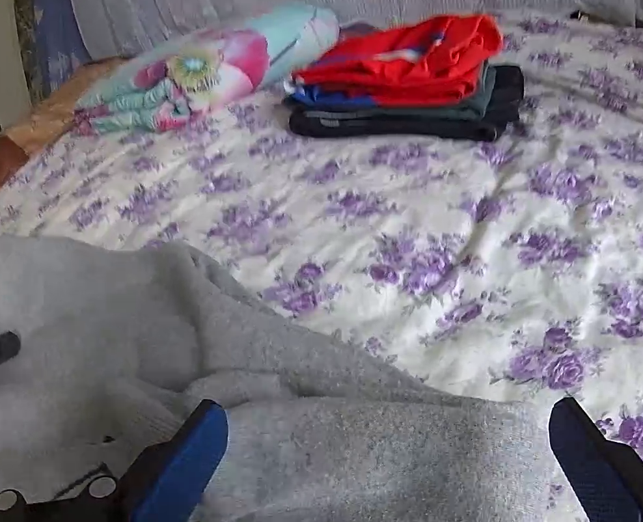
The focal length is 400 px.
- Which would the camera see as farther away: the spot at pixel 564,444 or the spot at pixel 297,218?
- the spot at pixel 297,218
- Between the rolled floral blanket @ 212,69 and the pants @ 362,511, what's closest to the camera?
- the pants
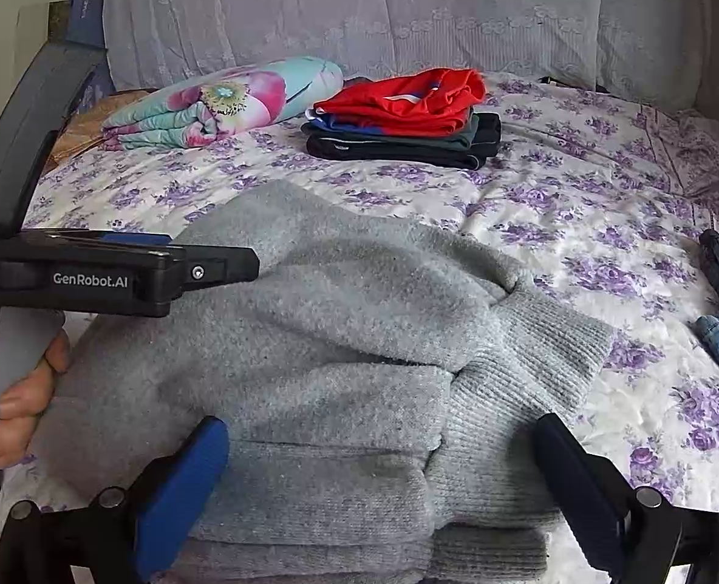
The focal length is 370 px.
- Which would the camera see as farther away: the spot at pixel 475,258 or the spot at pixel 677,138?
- the spot at pixel 677,138
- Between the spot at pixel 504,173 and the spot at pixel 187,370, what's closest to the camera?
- the spot at pixel 187,370
